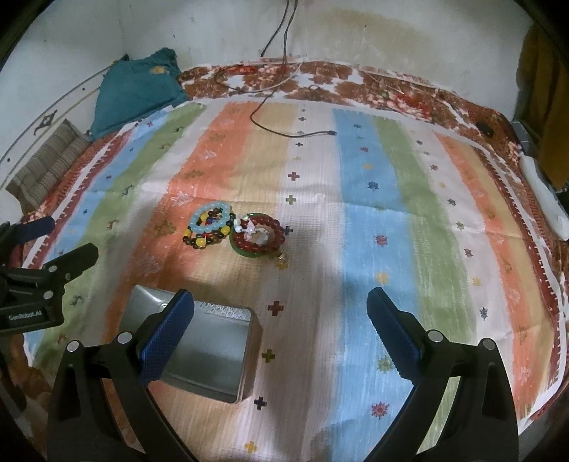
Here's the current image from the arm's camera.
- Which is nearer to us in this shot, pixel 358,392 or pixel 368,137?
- pixel 358,392
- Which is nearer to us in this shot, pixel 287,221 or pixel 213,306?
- pixel 213,306
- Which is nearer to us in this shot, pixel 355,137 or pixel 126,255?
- pixel 126,255
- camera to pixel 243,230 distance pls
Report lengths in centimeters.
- around 29.7 cm
